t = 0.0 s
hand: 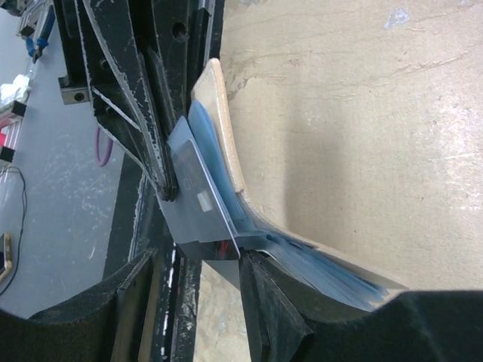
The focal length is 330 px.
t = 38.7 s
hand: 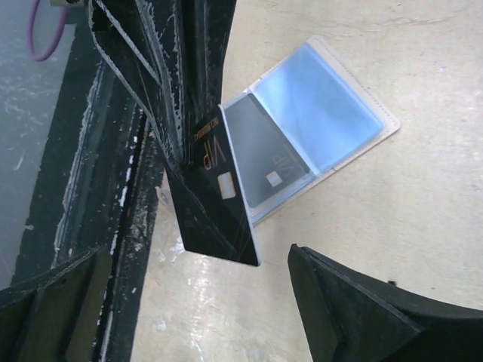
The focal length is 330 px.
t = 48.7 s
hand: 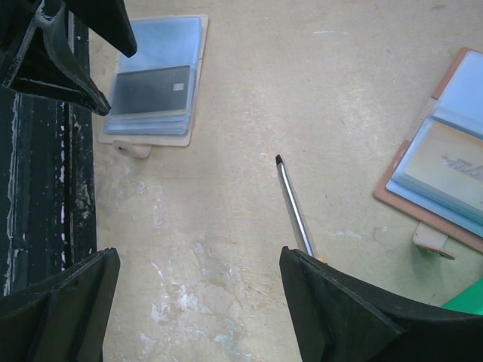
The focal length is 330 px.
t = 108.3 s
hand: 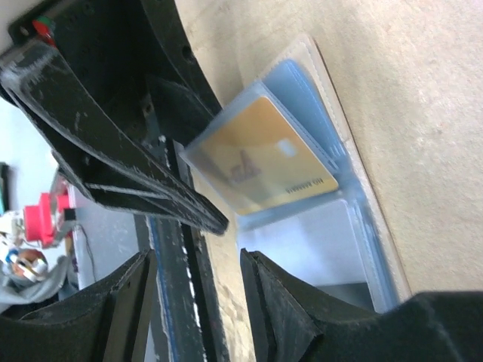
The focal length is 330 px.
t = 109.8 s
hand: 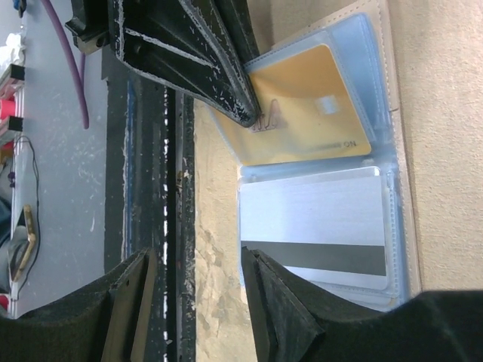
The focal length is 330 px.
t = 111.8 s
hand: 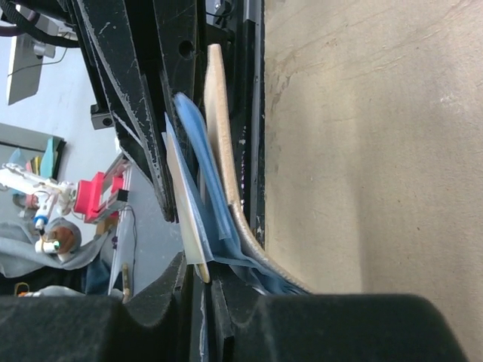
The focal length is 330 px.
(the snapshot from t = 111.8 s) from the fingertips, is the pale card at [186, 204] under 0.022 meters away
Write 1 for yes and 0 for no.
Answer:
0
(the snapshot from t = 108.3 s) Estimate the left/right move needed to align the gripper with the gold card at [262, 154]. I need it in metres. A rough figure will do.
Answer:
Right by 0.03 meters.
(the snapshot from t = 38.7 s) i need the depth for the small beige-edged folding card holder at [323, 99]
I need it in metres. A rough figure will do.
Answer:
0.26 meters.
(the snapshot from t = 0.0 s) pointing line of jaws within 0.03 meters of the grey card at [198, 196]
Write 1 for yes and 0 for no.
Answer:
1
